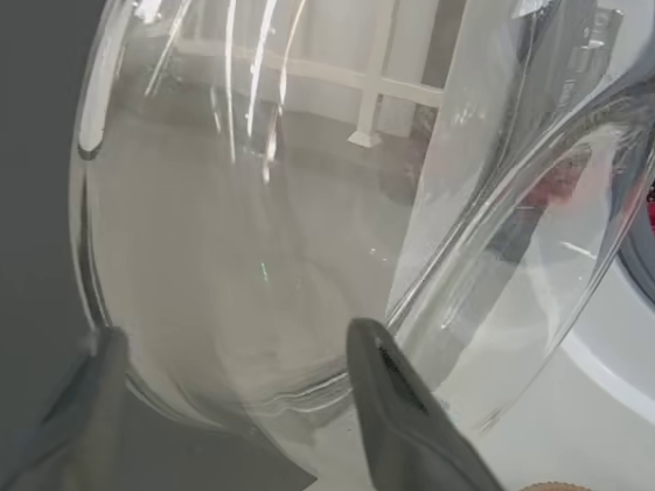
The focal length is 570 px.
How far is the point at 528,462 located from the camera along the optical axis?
575 millimetres

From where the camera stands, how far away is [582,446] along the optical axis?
1.781ft

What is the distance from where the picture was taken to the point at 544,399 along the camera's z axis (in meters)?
0.539

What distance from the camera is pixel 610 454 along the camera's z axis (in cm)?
53.4

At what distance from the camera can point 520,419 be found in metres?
0.558

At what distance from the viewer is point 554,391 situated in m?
0.531

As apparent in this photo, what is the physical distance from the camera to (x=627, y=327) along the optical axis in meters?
0.501
